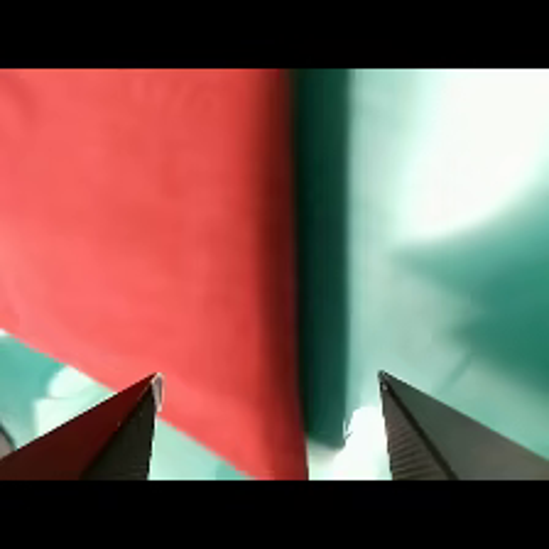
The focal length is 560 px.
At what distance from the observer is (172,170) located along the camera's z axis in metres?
0.187

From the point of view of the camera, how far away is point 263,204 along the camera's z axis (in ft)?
0.565

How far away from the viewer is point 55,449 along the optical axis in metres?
0.117

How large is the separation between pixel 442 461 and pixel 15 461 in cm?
8.7

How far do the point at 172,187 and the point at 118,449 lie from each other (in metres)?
0.094

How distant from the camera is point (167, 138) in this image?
0.183 metres

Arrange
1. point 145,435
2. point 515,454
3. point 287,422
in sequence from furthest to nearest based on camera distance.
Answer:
point 287,422, point 145,435, point 515,454

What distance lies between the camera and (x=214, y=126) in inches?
6.68

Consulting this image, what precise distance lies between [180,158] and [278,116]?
3.9 centimetres

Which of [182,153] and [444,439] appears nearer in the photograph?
[444,439]

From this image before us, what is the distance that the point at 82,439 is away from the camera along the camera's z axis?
0.400 ft

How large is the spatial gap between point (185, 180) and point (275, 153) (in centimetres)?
3.6

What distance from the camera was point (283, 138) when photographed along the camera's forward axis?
0.535 ft

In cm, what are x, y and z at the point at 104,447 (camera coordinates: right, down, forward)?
(-3.0, 3.2, 12.4)

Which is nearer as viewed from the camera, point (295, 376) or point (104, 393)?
point (295, 376)

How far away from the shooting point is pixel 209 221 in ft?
0.612

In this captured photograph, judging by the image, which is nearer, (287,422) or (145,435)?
(145,435)

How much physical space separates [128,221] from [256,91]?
0.077 meters

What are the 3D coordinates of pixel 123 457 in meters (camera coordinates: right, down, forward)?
(-0.028, 0.037, 0.137)

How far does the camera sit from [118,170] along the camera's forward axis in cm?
20.4

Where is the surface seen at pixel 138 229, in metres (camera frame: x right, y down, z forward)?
(-0.037, -0.028, 0.210)

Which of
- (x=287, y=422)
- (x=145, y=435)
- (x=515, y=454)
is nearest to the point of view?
(x=515, y=454)

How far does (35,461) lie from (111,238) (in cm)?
12.5
